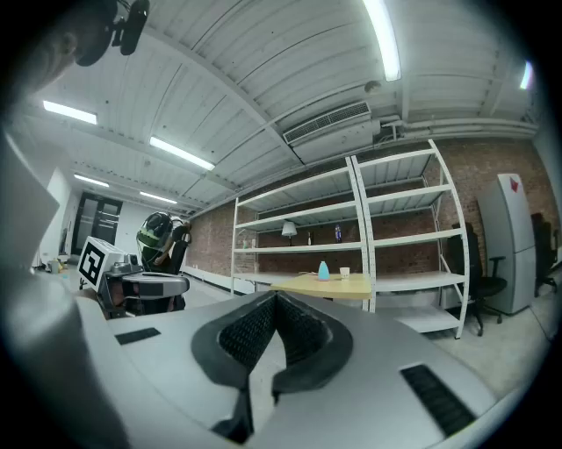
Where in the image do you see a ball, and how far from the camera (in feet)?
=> I'd need a view that shows the ball, and this one doesn't.
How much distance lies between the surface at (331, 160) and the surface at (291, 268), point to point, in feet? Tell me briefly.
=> Close to 6.6 ft.
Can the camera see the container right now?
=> Yes.
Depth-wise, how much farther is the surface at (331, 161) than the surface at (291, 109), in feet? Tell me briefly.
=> by 2.5 ft
